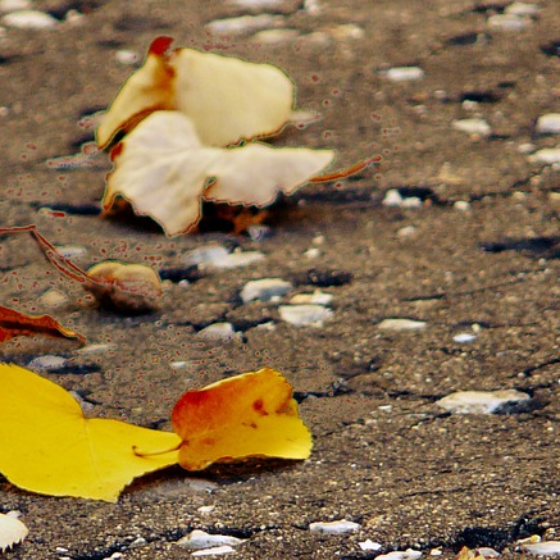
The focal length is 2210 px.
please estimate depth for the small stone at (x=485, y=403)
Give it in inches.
12.6

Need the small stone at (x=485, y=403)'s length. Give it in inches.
0.5

